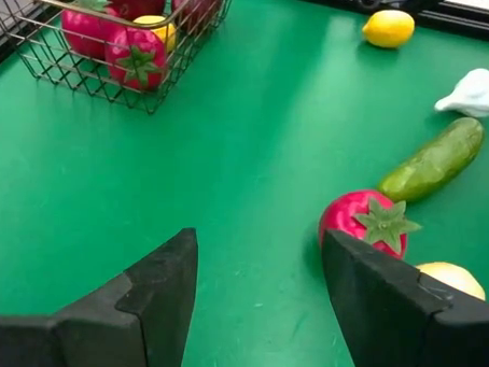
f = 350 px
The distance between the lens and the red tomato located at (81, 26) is 39 cm.
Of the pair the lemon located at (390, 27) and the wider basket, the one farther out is the lemon.
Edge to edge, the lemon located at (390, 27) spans 7 cm.
